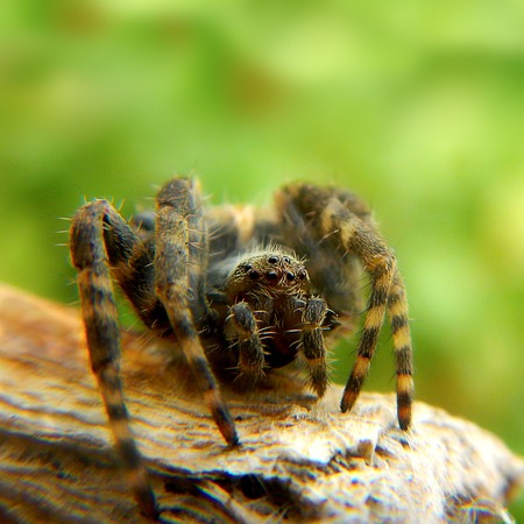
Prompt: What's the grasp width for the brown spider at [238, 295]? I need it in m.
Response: 0.014

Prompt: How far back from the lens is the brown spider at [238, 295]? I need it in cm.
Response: 5.1

